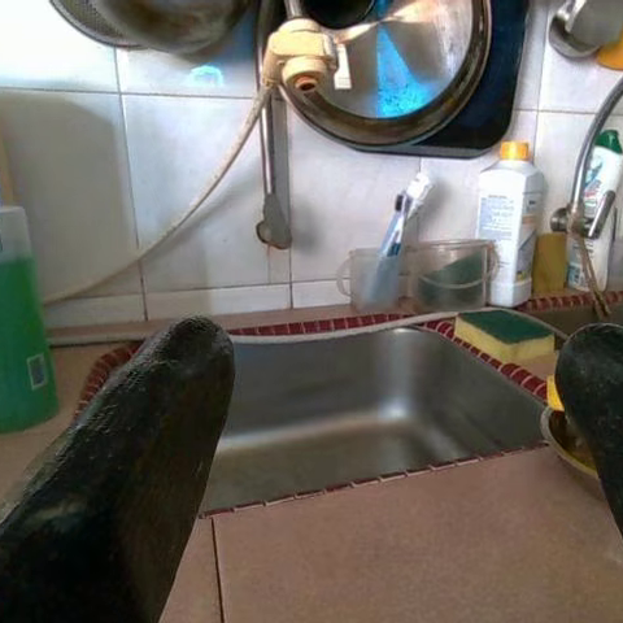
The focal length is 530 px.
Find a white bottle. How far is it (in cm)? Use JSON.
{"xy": [510, 187], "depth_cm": 68.9}
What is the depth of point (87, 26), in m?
0.55
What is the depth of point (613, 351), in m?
0.09
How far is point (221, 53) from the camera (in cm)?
61.3
